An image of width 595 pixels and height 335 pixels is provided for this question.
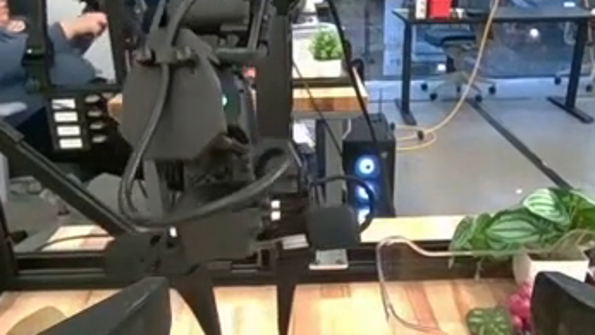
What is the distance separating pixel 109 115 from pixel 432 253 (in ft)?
4.55

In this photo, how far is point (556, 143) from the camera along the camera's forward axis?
3.82 metres

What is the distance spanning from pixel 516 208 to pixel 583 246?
86mm

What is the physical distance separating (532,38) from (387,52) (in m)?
1.18

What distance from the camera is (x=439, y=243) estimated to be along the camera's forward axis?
76.3cm

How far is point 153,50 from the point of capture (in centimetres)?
32.6

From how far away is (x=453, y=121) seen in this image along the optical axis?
4.36 metres

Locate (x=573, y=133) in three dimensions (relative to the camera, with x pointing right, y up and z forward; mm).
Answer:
(1993, 247, 4002)

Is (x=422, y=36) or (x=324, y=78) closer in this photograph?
(x=324, y=78)

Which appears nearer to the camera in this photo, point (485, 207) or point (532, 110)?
point (485, 207)

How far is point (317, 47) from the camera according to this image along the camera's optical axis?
72.37 inches

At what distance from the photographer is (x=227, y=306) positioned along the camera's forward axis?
2.191ft

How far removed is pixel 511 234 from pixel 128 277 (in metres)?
0.41

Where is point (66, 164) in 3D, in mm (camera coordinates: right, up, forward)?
(-769, 9, 1885)

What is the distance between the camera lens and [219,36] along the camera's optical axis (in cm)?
38.5

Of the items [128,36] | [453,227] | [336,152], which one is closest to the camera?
[453,227]

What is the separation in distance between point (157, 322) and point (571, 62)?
16.563ft

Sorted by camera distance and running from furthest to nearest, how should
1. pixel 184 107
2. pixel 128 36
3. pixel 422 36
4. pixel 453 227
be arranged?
pixel 422 36 → pixel 128 36 → pixel 453 227 → pixel 184 107

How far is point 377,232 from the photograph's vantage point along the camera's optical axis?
83.5 centimetres

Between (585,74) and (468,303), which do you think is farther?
(585,74)

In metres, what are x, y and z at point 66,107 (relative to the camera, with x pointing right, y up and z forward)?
(-0.736, 0.190, 1.818)

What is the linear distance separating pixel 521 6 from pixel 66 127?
362.8cm

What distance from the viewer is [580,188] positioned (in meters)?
3.13
